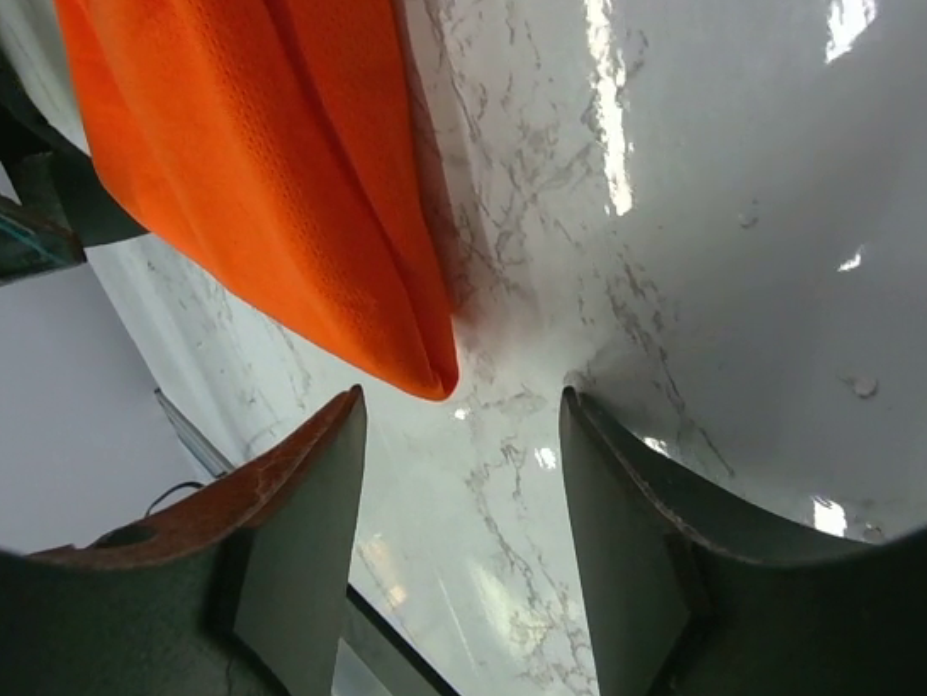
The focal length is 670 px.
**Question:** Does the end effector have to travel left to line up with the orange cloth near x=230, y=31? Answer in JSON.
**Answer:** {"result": true}

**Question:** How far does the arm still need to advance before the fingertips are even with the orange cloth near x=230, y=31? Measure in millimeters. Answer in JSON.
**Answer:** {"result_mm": 33}

